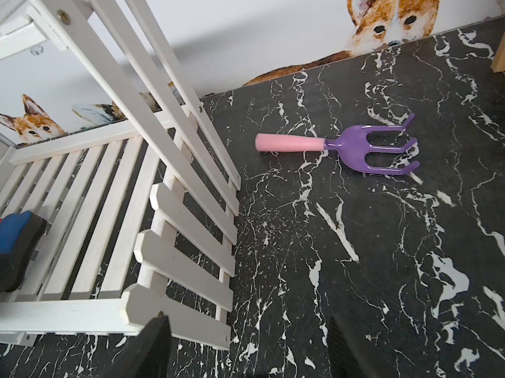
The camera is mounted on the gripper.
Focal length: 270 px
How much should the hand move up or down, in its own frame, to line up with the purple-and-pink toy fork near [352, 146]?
Go 1.4 in down.

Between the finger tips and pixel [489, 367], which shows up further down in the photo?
In the photo, pixel [489, 367] appears further down.

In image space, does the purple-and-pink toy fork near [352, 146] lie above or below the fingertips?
The purple-and-pink toy fork near [352, 146] appears above the fingertips in the frame.

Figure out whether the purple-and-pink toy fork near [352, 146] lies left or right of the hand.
For the purple-and-pink toy fork near [352, 146], it's right.

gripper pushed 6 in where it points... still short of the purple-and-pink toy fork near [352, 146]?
yep

